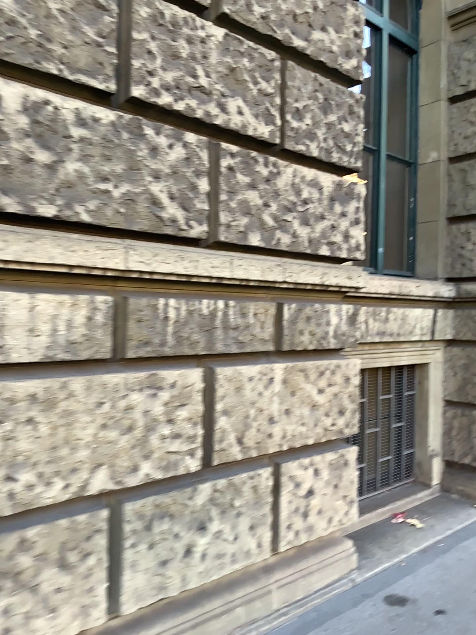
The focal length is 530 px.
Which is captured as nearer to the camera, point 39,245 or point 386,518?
point 39,245

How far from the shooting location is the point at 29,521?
1831 millimetres

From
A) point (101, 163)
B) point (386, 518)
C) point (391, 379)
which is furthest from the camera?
point (391, 379)

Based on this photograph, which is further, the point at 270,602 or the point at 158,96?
the point at 270,602

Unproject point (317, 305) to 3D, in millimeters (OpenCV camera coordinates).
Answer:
(441, -30, 2895)

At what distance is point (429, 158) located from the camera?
4.45 m

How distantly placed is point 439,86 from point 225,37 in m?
2.76

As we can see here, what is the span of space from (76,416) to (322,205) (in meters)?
1.70

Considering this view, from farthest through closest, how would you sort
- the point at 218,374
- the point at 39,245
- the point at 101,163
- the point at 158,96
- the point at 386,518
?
the point at 386,518 → the point at 218,374 → the point at 158,96 → the point at 101,163 → the point at 39,245

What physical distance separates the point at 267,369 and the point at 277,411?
0.77 ft

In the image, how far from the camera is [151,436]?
7.09ft

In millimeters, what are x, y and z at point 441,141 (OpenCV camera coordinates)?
(1709, -1414, 4406)

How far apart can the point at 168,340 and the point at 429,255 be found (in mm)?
2984

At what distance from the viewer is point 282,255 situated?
8.71ft

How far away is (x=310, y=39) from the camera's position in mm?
2760

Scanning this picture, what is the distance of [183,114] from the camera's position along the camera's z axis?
89.0 inches

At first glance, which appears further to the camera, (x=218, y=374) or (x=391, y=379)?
(x=391, y=379)

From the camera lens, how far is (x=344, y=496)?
3.03 metres

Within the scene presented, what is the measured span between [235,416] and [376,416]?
78.3 inches

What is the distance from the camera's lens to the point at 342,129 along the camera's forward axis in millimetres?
2953

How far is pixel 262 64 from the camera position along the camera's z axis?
2.57m

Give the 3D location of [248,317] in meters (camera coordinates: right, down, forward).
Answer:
(0.05, 0.03, 2.54)

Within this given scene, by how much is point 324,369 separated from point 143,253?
127cm
